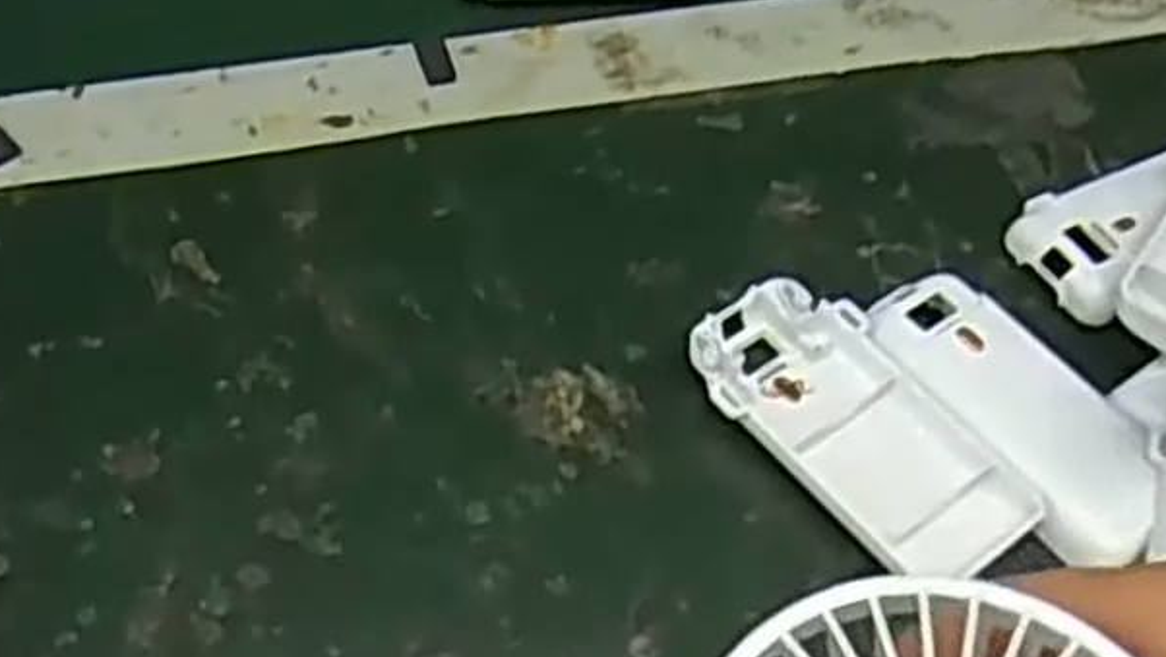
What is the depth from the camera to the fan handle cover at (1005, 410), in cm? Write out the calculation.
Edge pixels: (917, 281), (1141, 552)
Actual size across the view ≈ 9.5 cm
Size in the image = √((1141 - 917)² + (552 - 281)²) = 352 px
Focal length ≈ 1420 px
Distance from the camera = focal length × actual size / size in the image = 1420 × 9.5 / 352 = 38.3 cm
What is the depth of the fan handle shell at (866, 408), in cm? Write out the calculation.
Edge pixels: (733, 302), (988, 566)
Actual size across the view ≈ 9.7 cm
Size in the image = √((988 - 733)² + (566 - 302)²) = 367 px
Distance from the camera = focal length × actual size / size in the image = 1420 × 9.7 / 367 = 37.5 cm
